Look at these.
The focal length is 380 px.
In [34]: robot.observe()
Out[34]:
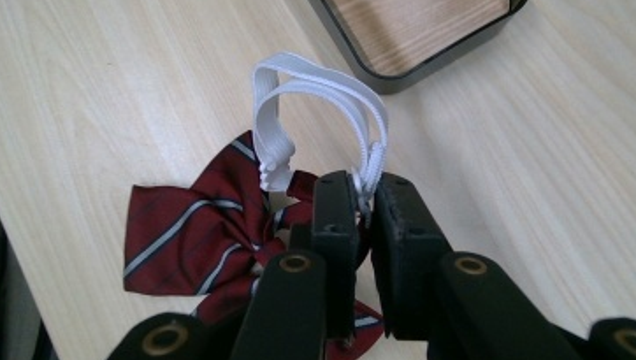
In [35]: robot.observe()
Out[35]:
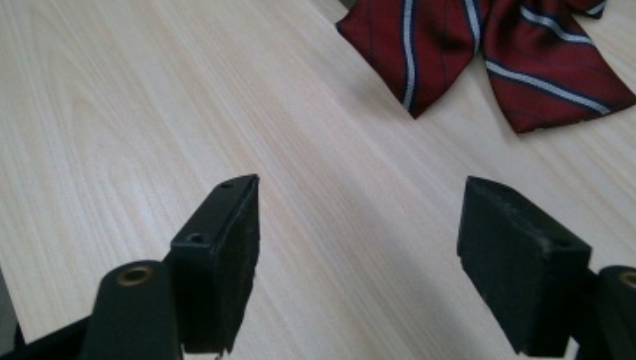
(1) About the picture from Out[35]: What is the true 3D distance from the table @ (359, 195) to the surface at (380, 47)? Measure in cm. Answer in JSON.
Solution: {"result_cm": 7.1}
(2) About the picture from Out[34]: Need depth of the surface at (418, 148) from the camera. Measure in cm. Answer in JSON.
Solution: {"result_cm": 21.8}
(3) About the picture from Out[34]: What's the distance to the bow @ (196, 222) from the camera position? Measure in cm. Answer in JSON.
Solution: {"result_cm": 20.9}
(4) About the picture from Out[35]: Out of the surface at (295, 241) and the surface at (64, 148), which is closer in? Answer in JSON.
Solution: {"result": "surface at (295, 241)"}
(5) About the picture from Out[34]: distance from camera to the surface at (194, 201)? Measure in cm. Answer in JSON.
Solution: {"result_cm": 21.1}
